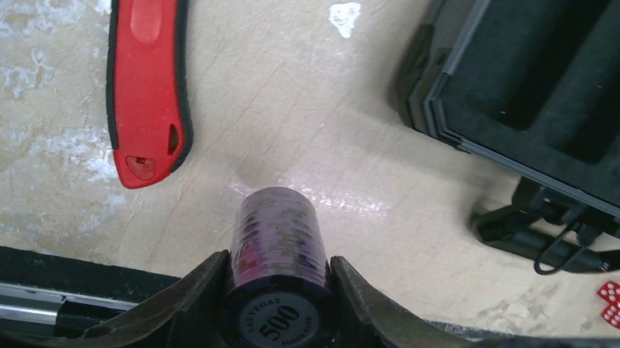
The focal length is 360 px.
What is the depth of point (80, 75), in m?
0.178
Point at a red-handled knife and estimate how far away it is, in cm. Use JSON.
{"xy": [146, 93], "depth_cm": 16.8}
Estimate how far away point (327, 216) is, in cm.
23.6
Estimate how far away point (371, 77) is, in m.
0.203
